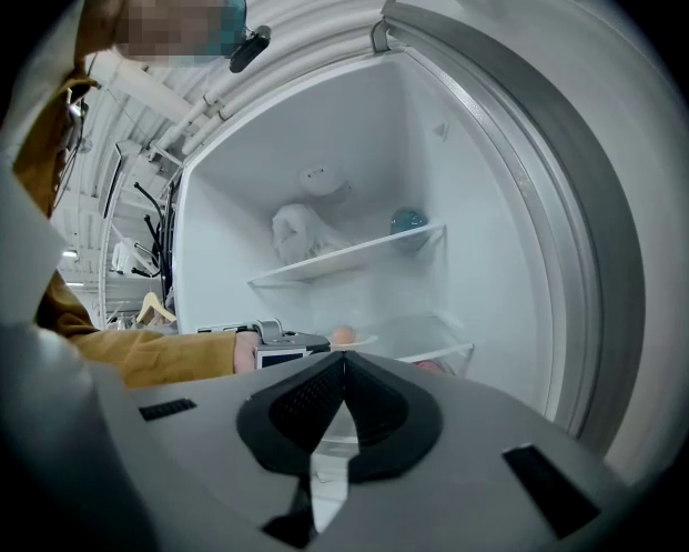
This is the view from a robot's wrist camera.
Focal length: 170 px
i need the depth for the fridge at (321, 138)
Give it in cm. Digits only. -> 26.1
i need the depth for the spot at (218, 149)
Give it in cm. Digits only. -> 21.7
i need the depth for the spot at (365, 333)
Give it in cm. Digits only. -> 54.5
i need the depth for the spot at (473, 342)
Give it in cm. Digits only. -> 22.4
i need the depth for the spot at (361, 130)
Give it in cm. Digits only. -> 25.6
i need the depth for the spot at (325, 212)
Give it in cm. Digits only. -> 51.8
